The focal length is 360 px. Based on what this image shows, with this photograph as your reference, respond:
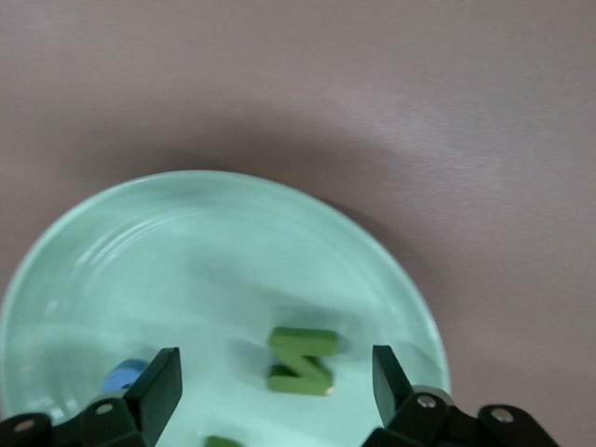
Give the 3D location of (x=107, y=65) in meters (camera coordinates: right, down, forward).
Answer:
(-0.084, -0.070, 0.156)

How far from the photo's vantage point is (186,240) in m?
0.164

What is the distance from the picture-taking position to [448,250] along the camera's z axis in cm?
15.8

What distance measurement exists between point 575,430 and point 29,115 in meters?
0.292

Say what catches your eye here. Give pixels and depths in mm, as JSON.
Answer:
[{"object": "plate", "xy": [233, 261], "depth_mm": 164}]

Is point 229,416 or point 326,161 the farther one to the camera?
point 229,416

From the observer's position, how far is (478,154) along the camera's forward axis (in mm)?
149

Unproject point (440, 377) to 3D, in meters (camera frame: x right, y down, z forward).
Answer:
(0.056, 0.061, 0.143)

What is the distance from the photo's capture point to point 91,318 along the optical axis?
0.571ft

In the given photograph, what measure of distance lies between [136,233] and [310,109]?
9.5 centimetres

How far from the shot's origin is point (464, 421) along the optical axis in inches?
4.09

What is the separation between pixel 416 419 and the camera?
0.323ft

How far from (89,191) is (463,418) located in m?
0.175

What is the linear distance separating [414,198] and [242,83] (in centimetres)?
8.8

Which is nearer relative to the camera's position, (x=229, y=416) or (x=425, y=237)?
(x=425, y=237)

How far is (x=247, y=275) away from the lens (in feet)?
0.542

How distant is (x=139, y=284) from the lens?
171 millimetres
